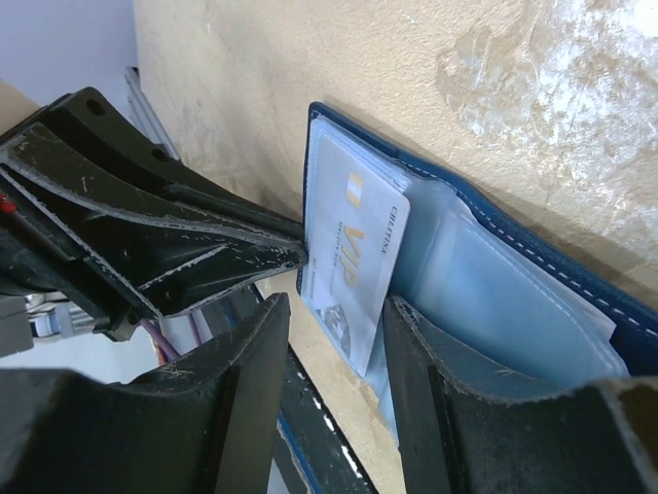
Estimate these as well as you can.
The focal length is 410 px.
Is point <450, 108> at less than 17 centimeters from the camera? yes
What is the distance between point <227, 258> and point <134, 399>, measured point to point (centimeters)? 14.1 centimeters
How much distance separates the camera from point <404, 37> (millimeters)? 126 millimeters
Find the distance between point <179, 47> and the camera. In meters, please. 0.339 meters
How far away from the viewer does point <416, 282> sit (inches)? 5.3 inches
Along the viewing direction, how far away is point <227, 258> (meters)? 0.181 meters
